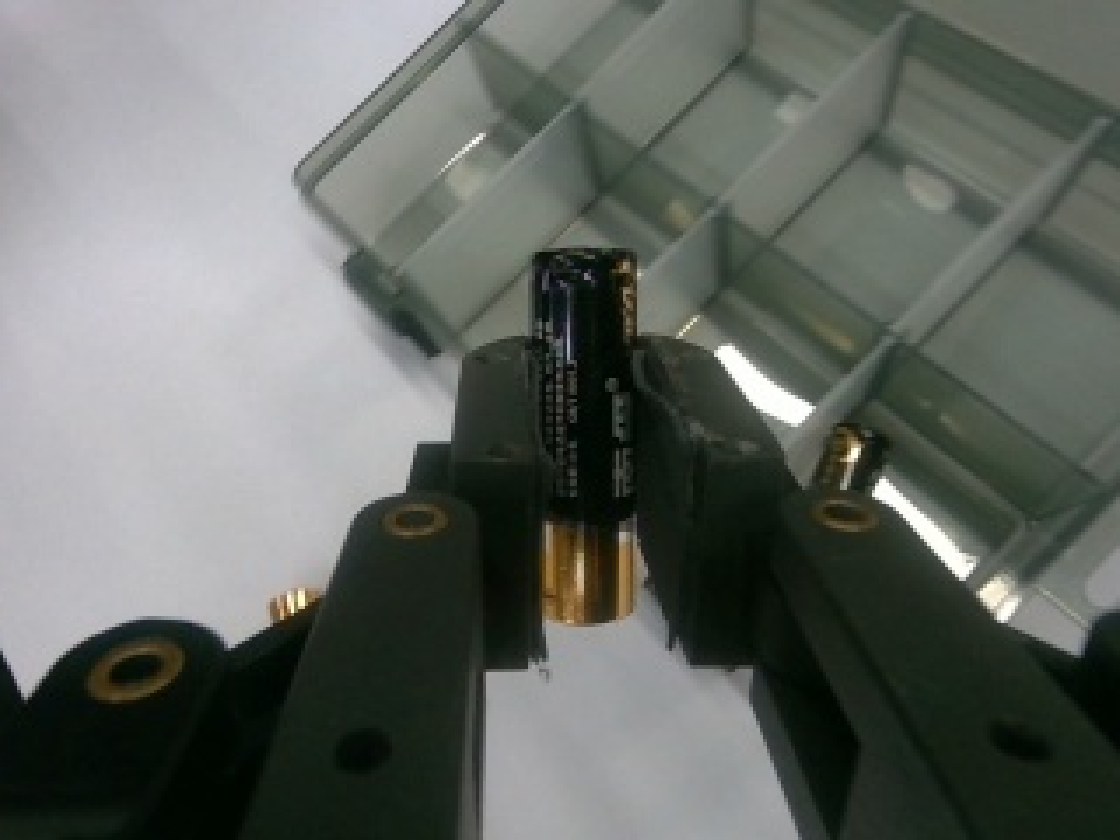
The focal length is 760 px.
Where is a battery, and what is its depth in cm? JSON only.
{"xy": [582, 288], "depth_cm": 8.6}
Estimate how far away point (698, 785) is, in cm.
17.7
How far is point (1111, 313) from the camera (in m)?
0.183
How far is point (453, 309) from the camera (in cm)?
21.4
